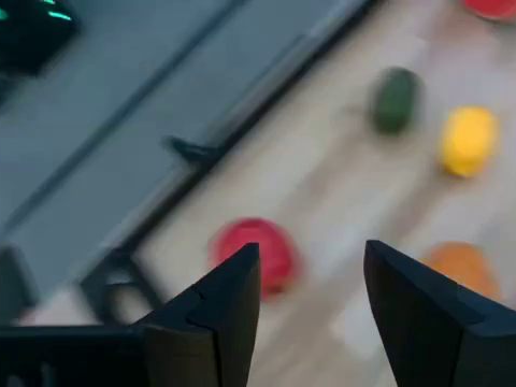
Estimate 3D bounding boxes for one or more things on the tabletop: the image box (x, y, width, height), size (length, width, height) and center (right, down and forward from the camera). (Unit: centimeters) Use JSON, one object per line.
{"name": "yellow toy object", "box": [441, 106, 58, 71], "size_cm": [6.3, 4.5, 4.4], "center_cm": [20.1, -4.5, 32.5]}
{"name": "dark green oval object", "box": [372, 68, 47, 66], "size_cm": [6.6, 3.9, 4.6], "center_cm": [14.8, -9.1, 36.7]}

